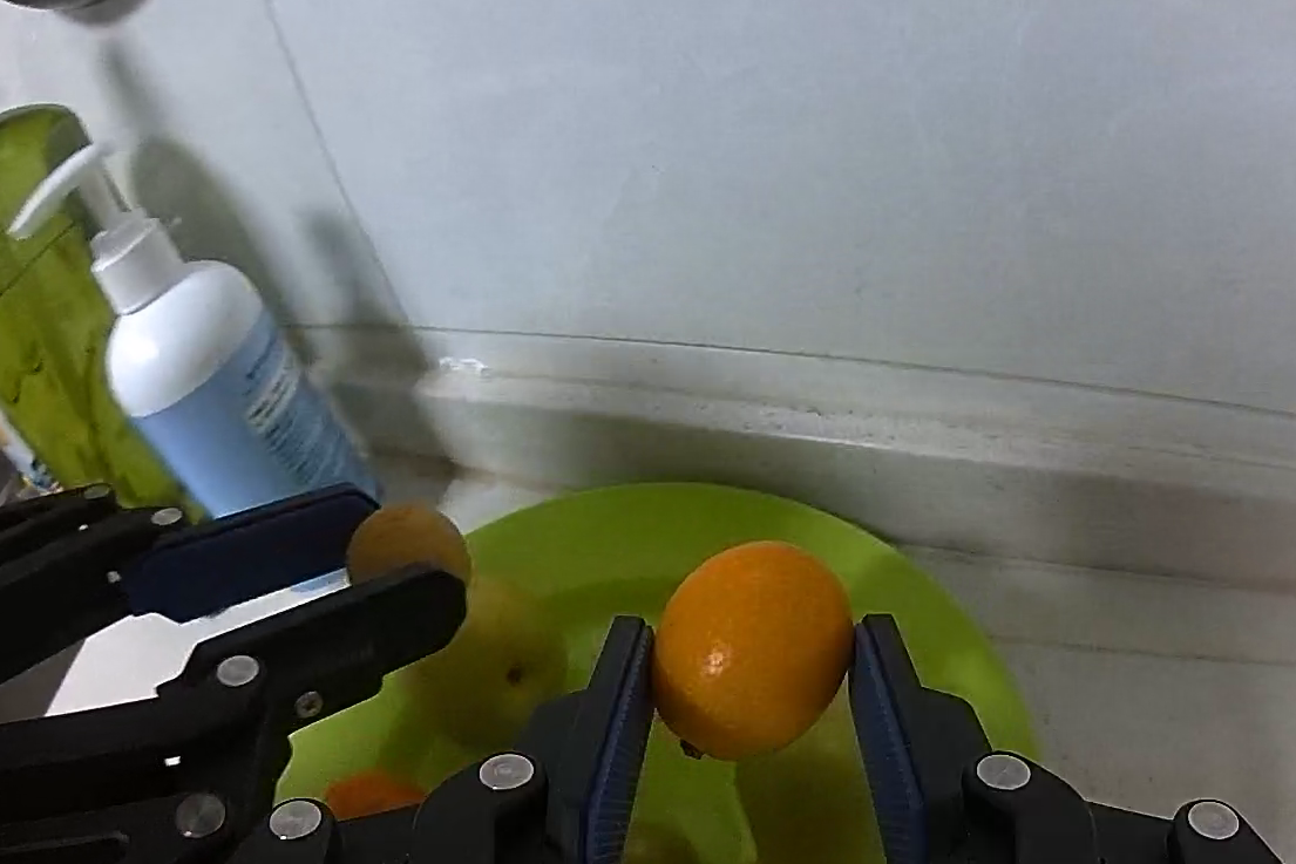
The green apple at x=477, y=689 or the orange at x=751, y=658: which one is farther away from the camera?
the green apple
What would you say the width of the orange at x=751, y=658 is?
roughly 31 mm
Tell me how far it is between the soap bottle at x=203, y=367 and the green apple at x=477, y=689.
roughly 123 mm
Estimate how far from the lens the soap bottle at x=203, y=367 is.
roughly 166 mm
